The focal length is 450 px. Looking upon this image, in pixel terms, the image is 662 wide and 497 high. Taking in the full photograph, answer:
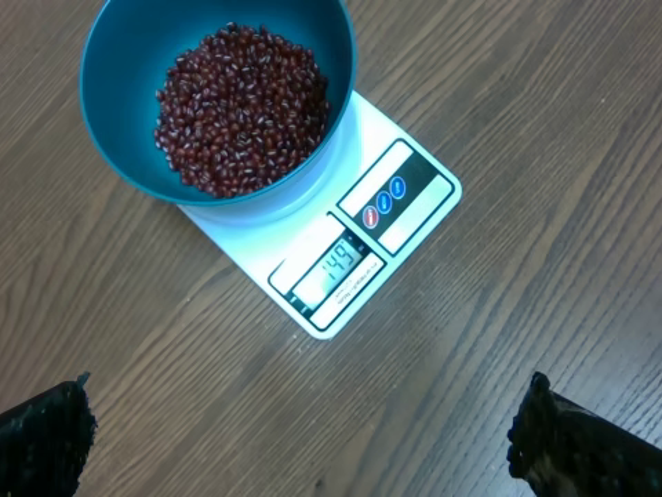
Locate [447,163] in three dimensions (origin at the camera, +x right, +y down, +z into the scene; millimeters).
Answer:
(87, -64, 342)

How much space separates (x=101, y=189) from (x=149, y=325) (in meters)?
0.12

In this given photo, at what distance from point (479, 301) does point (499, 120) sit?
0.450 feet

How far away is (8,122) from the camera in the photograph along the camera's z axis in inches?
15.05

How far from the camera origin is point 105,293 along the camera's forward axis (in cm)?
35.0

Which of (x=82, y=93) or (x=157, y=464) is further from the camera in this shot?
(x=157, y=464)

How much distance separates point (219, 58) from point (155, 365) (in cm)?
23.2

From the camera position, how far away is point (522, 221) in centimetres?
33.1

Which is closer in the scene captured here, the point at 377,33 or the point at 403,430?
the point at 403,430

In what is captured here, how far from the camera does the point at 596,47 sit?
34.5cm

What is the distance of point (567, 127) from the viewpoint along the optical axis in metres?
0.34

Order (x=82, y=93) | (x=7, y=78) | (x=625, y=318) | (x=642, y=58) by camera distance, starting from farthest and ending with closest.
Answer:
(x=7, y=78) > (x=642, y=58) > (x=625, y=318) > (x=82, y=93)

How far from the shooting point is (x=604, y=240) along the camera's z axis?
1.062 ft

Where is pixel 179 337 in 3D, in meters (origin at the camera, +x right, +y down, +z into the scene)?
(-0.117, 0.069, 0.340)

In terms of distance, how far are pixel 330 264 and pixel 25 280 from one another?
10.09 inches

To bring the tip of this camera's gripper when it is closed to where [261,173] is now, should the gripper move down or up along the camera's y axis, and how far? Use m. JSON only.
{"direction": "up", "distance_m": 0.084}

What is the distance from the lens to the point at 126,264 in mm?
352

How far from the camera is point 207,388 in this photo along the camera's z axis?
0.33 m

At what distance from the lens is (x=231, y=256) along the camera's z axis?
1.059 ft

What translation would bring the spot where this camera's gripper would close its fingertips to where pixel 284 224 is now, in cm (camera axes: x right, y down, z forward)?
(-2.9, -5.1, 22.8)

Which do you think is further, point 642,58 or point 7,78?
point 7,78

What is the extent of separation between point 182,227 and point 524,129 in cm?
27.3

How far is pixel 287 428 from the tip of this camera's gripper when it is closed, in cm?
24.9

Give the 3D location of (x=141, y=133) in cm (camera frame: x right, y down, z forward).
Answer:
(-13.3, -8.0, 30.7)

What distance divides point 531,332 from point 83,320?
34.0 centimetres

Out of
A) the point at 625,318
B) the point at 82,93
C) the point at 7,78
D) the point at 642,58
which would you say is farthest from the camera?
the point at 7,78

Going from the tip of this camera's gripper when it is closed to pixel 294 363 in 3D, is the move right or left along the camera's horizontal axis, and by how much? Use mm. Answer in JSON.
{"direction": "left", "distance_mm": 22}
